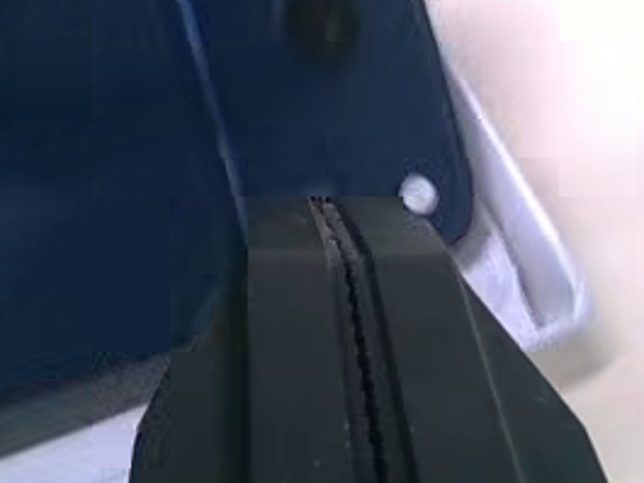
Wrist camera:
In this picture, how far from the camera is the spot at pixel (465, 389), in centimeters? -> 6.7 cm
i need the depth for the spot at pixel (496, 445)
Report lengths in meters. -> 0.064 m
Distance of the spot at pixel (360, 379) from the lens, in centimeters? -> 6.9 cm
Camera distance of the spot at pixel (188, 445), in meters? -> 0.065 m
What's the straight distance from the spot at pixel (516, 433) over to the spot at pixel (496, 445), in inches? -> 0.1 in
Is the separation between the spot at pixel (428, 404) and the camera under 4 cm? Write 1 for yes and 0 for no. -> 0
